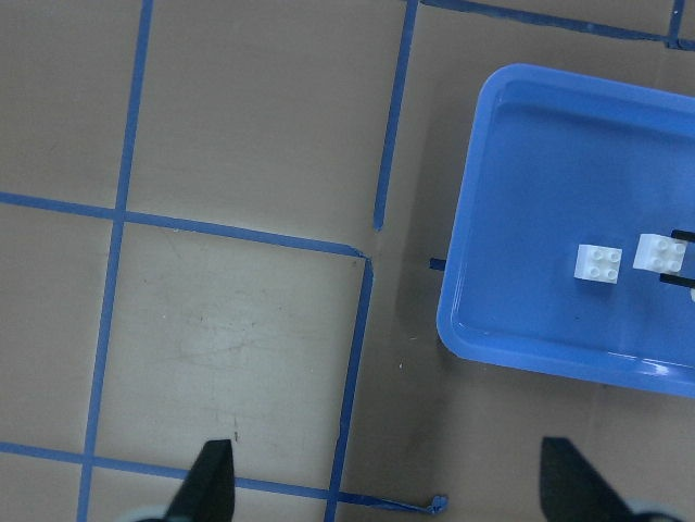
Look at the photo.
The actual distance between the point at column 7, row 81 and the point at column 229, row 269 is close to 0.268 m.
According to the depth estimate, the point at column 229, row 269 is 0.478 m from the camera.
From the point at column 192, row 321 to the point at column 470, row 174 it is 0.291 m.
